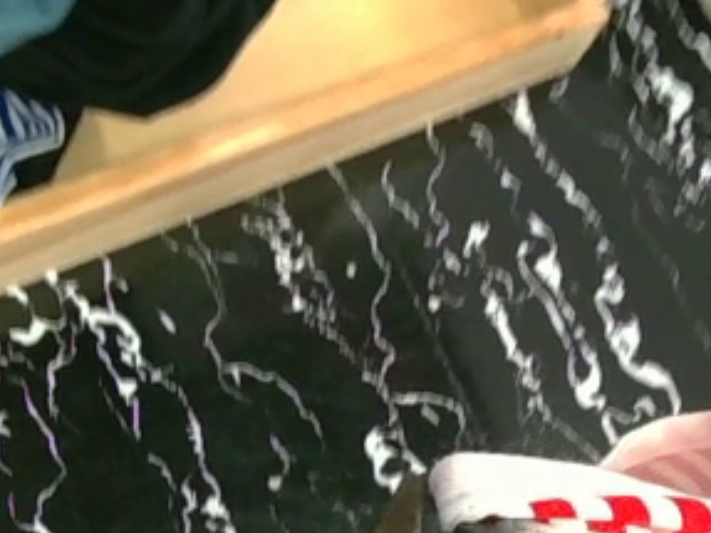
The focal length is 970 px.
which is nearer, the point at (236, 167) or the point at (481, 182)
the point at (236, 167)
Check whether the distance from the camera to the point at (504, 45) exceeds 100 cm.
no
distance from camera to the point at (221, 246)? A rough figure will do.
52 cm
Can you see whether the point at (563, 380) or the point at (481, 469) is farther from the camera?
the point at (563, 380)
